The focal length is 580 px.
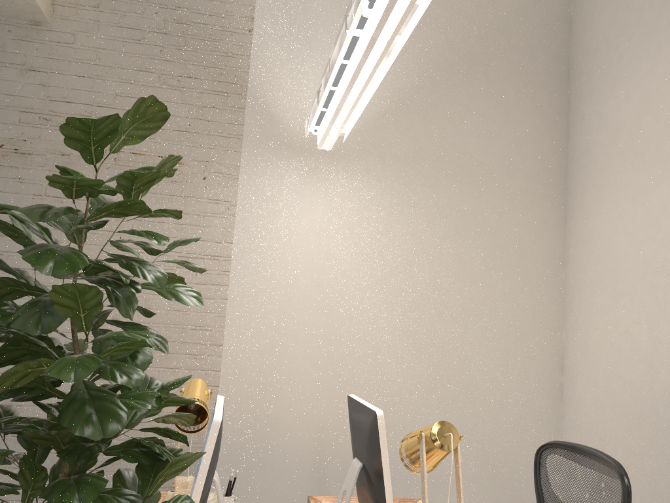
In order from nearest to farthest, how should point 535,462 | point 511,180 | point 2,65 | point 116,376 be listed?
point 116,376
point 535,462
point 2,65
point 511,180

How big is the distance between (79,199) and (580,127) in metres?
2.88

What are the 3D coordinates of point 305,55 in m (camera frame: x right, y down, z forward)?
(-0.17, -1.18, 3.36)

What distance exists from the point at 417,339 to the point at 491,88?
159 centimetres

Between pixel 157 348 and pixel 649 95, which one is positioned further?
pixel 649 95

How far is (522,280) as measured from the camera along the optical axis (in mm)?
3442

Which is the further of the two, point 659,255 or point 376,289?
point 376,289

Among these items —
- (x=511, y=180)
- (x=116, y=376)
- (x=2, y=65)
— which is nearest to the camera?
(x=116, y=376)

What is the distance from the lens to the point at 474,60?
3545 millimetres

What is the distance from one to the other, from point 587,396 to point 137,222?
8.55 ft

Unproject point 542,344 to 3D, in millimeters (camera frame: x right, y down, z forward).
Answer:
(1225, 497, 3421)

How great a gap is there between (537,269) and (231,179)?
1.87 meters

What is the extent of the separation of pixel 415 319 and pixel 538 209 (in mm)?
1029

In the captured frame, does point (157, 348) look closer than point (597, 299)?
Yes

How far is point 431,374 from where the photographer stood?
328 cm

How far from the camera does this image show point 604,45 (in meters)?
3.31

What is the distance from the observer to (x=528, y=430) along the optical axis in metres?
3.35

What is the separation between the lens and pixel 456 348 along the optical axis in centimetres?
333

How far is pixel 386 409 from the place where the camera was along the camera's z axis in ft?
10.5

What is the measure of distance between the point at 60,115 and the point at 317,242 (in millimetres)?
1520

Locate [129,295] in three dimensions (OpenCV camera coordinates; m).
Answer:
(-0.34, 0.06, 0.95)

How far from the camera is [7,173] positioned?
300cm

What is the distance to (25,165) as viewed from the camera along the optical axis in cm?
302
